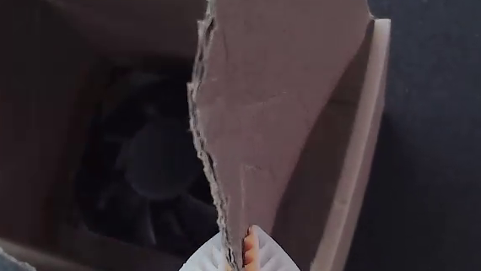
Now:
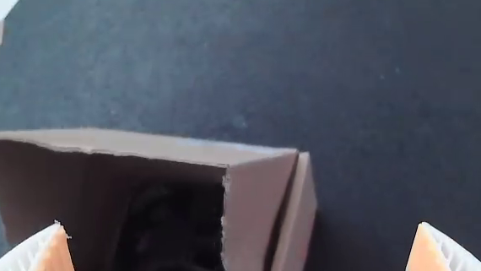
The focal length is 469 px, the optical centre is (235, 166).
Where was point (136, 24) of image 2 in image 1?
out of view
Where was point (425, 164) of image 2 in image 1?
out of view
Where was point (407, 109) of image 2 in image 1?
out of view
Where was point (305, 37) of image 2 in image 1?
out of view
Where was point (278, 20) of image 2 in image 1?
out of view
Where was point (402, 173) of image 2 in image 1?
out of view
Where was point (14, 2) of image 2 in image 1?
out of view
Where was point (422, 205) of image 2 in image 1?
out of view
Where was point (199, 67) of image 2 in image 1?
out of view
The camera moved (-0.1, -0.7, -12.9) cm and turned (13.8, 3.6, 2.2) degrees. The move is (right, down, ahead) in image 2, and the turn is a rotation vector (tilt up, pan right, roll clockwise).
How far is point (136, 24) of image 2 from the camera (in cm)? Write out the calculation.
In image 1: out of view, so can't triangulate
Estimated depth: about 54.0 cm
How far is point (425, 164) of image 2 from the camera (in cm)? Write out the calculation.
In image 1: out of view, so can't triangulate
Estimated depth: about 36.3 cm
